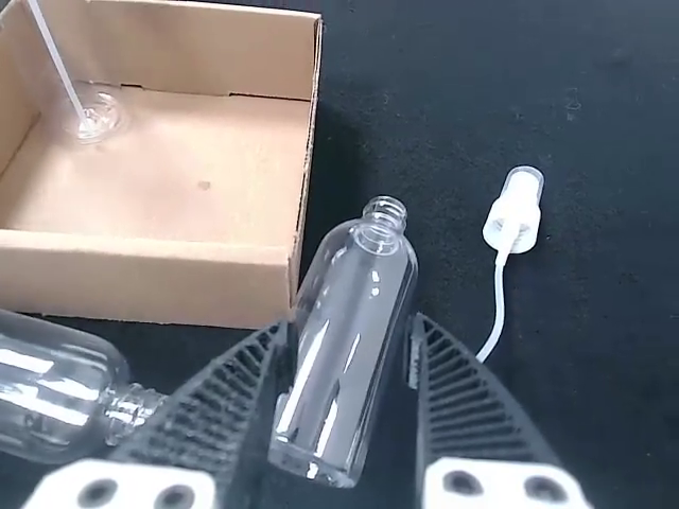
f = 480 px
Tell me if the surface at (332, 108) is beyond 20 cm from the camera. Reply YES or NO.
YES
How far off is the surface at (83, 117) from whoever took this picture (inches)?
Maybe 9.9 in.
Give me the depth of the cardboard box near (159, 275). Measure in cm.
The cardboard box near (159, 275) sits about 15.8 cm away.
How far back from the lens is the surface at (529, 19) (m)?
About 0.340 m from the camera.
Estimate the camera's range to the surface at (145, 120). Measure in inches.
Roughly 10.4 in.
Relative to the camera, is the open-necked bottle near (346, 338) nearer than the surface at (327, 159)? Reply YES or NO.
YES
